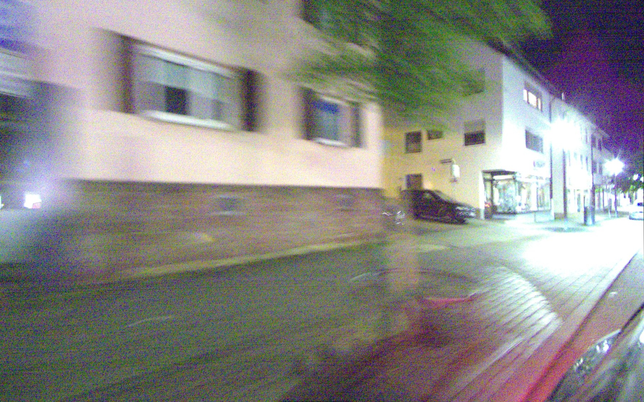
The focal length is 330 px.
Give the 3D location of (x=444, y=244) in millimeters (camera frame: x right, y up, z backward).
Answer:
(3693, -1334, -9672)

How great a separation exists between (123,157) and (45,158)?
1011mm

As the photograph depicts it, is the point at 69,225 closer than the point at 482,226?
Yes

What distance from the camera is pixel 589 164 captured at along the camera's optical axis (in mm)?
33733

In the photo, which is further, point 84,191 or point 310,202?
point 310,202

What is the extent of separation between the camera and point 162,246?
19.2 feet

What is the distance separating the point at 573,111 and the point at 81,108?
35059 mm

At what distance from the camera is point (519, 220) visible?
1876cm

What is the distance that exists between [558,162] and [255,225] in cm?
2888

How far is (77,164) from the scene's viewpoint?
5123mm

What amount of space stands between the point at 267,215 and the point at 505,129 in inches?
620

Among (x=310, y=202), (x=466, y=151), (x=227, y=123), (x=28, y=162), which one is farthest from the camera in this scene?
(x=466, y=151)

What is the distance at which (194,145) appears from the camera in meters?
6.34

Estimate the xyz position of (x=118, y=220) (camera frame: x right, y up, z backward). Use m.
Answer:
(-3.23, -0.37, -5.40)

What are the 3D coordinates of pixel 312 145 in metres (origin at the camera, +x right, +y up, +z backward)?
(-0.14, 1.24, -8.36)

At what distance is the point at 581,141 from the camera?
101 feet

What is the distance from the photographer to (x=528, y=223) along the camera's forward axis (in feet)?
58.6

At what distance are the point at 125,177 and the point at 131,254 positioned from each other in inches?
48.3

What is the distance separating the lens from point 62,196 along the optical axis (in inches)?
194

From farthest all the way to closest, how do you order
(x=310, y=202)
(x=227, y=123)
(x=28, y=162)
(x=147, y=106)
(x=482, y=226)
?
(x=482, y=226), (x=310, y=202), (x=227, y=123), (x=147, y=106), (x=28, y=162)

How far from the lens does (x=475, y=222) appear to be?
16543 mm

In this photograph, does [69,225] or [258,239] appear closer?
[69,225]

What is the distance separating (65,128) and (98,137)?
438 millimetres
